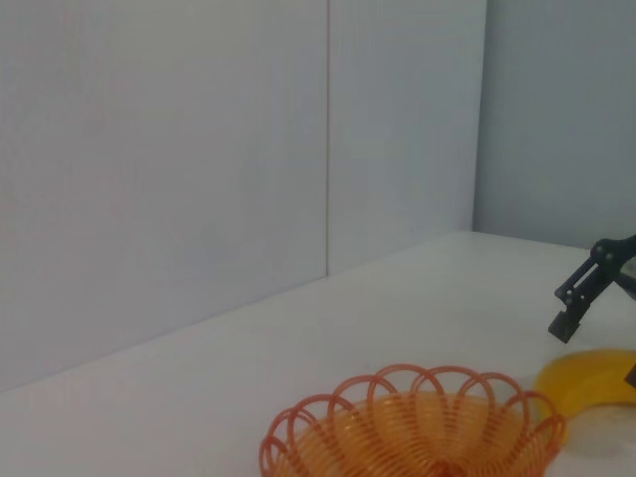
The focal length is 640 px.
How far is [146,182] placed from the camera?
53.3cm

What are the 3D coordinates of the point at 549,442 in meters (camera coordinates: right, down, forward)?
(0.124, 0.109, 0.345)

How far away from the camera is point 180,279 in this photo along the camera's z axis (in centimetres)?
58.0

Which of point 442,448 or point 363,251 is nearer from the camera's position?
point 442,448

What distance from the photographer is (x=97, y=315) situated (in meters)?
0.521

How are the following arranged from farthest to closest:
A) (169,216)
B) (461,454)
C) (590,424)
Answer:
(169,216) → (590,424) → (461,454)

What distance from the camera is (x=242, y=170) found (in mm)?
615

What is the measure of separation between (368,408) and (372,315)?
257mm

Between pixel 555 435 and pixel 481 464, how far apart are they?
0.047 metres

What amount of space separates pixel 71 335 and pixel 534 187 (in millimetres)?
690

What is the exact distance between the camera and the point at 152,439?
411 mm

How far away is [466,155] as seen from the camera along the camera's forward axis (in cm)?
96.3

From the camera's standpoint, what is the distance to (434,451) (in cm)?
37.9

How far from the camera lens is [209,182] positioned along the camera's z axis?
58.6cm

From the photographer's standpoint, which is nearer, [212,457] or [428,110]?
[212,457]

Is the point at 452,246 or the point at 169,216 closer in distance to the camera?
the point at 169,216

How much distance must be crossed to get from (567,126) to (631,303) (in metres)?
0.318

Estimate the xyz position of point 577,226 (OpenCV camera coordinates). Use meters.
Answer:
(0.368, -0.016, 0.917)

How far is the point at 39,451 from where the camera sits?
1.306 feet

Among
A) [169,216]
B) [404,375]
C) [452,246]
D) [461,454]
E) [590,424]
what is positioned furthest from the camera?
[452,246]

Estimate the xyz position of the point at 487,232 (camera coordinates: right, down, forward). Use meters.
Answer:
(0.265, -0.010, 1.005)

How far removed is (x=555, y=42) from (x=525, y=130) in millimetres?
124

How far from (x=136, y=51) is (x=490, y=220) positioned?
2.143 ft
